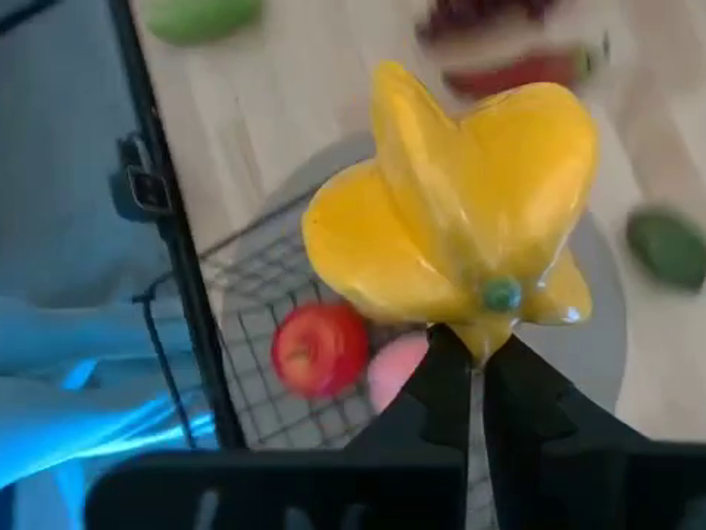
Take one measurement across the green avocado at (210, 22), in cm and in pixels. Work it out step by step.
Actual span ≈ 11.2 cm
Endpoints: (146, 22), (247, 22)
Span in pixels = 247 - 146 = 101 px
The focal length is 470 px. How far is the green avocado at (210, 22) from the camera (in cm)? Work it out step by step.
Depth = focal length · actual span / span in pixels = 470 · 11.2 / 101 = 52.1 cm
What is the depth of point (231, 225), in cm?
49.3
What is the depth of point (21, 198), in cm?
167.3
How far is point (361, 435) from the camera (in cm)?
6.0
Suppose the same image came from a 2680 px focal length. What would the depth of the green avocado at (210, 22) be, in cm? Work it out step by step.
Depth = focal length · actual span / span in pixels = 2680 · 11.2 / 101 = 297.2 cm
